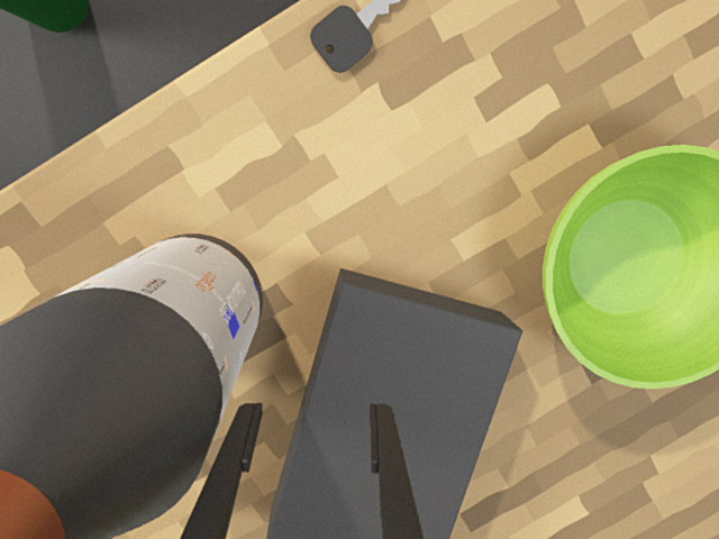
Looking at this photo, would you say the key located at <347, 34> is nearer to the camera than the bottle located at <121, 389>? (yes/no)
no
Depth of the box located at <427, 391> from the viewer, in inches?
10.2 in
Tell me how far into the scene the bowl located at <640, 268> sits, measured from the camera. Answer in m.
0.284 m
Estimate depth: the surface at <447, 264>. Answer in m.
0.282 m
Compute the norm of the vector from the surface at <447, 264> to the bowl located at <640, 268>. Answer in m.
0.098 m
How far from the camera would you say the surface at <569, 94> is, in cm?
26.9 cm
